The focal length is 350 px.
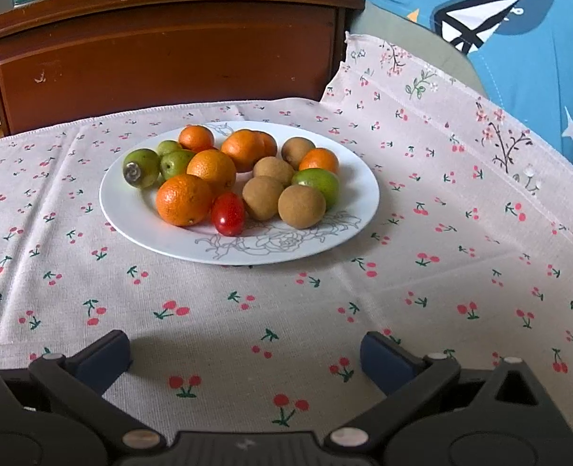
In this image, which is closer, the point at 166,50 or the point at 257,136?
the point at 257,136

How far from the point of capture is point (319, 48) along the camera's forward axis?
1.349ft

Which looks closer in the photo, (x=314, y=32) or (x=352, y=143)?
(x=352, y=143)

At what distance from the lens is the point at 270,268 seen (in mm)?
195

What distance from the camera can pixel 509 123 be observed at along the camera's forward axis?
0.217 meters

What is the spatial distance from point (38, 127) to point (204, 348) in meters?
0.387

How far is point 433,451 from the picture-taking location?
49 mm

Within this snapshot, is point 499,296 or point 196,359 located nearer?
point 196,359

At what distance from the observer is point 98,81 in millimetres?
349

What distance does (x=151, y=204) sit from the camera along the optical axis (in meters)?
0.226

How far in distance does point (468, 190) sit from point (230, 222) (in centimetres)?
19.8

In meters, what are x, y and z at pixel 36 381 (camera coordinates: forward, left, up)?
(0.063, 0.059, -0.035)

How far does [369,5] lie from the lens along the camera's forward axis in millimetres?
366

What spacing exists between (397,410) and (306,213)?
0.477 feet

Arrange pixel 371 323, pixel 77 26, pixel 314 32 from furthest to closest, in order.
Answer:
pixel 314 32 > pixel 77 26 > pixel 371 323

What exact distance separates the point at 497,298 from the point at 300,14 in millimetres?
375

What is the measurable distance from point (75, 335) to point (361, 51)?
40.7cm

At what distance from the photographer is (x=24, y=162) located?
0.287 metres

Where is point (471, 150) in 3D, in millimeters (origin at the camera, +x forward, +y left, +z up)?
(259, -154, 69)

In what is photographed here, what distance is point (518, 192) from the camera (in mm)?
222

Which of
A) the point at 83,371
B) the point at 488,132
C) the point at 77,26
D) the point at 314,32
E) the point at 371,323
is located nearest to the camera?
the point at 83,371

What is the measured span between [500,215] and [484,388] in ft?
0.702

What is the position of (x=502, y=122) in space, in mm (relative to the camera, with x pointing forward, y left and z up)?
(223, -166, 85)
